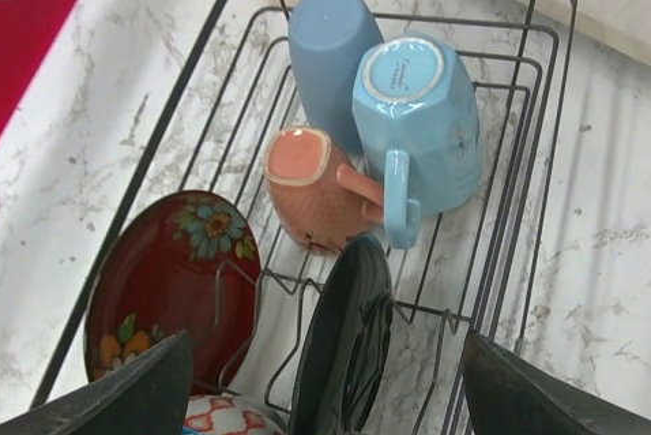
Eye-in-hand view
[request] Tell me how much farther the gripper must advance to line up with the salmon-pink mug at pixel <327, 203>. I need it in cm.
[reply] about 17.5 cm
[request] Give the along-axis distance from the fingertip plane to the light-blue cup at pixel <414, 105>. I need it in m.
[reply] about 0.184 m
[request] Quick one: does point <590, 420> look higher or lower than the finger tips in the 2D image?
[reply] lower
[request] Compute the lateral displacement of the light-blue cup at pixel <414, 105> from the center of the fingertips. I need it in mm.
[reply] 49 mm to the right
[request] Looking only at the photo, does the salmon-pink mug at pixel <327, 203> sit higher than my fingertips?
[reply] yes
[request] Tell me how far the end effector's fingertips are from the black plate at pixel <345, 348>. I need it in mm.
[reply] about 118 mm
